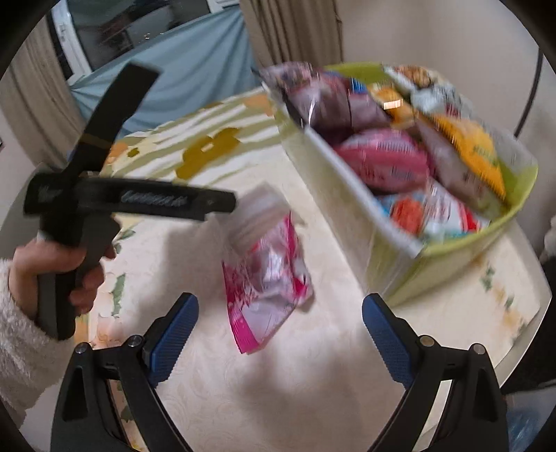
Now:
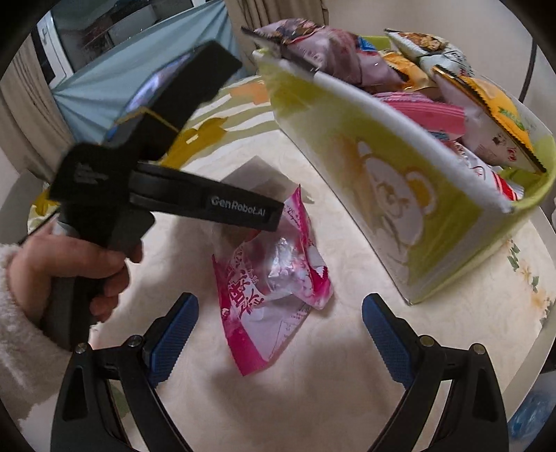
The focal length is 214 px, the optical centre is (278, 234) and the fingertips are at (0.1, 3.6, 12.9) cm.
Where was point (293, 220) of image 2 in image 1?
[284, 238]
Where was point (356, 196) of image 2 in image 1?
[336, 223]
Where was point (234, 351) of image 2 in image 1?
[236, 335]
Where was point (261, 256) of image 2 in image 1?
[258, 265]
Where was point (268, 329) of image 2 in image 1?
[261, 319]
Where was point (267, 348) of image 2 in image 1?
[259, 333]
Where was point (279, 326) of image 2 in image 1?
[269, 317]
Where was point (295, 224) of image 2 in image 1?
[284, 241]
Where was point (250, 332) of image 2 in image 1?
[248, 321]
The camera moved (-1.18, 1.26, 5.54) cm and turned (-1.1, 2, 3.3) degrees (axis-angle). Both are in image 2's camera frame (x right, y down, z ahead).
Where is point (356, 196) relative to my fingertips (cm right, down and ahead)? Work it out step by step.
In image 1: (336, 223)
Lens distortion: too large to triangulate
Depth by eye ≈ 16.5 cm
Right of the camera ≈ 6.3 cm
Down from the camera ≈ -3.1 cm
Offset = (right, down, depth) - fingertips = (6.3, -3.1, 16.5) - (0.1, 3.6, 12.9) = (6.2, -6.7, 3.6) cm
Is that point where the fingertips would close? no
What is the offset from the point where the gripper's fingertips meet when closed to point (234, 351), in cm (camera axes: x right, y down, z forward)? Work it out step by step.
In image 1: (236, 335)
Lens distortion: large, but it mostly cancels out here
Without the rotation = (236, 335) rotated by (1.1, -2, -3.3) degrees = (234, 333)
Shift in y = 333 - 351 = -18 px
Pixels from centre = 333 - 234 = 99 px
Depth = (focal length · move down - pixels from centre · move ahead) / shift = (214 · 1.26 - 99 · 5.54) / (-18) = (269.64 - 548.46) / (-18) = -278.82 / (-18) = 15.5 cm
Right of the camera ≈ -3.6 cm
Down from the camera ≈ 9.6 cm
Offset = (right, down, depth) - fingertips = (-3.6, 9.6, 15.5) - (0.1, 3.6, 12.9) = (-3.7, 6.0, 2.6) cm
Is that point where the fingertips would close? no
